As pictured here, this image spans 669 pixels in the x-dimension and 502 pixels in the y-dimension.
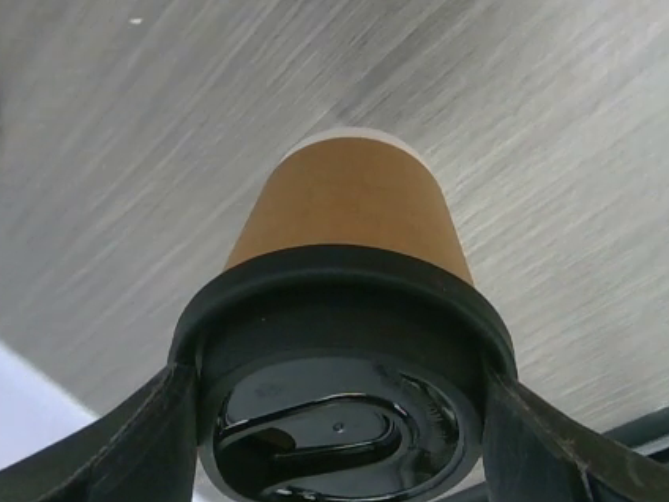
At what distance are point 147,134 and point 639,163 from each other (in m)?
0.23

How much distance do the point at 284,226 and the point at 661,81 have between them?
175mm

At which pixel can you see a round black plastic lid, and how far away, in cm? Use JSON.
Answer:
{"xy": [341, 469], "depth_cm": 15.4}

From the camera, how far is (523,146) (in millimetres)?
268

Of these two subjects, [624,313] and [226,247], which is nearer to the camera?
[624,313]

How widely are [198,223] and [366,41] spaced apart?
12.9 cm

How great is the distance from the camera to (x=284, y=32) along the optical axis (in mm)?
269

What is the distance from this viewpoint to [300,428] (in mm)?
149

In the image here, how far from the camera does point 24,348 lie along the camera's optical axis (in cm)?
41.1

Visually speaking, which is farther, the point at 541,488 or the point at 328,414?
the point at 328,414

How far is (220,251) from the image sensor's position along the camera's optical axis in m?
0.33

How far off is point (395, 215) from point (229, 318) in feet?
0.17

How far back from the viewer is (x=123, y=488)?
8.8 cm

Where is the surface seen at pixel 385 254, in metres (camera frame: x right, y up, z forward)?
(0.011, -0.001, 0.137)

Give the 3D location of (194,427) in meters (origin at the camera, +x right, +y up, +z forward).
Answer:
(-0.029, -0.037, 0.129)

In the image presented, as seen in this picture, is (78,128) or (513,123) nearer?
(513,123)

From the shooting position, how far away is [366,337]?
0.13 m

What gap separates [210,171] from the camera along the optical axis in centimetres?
31.1
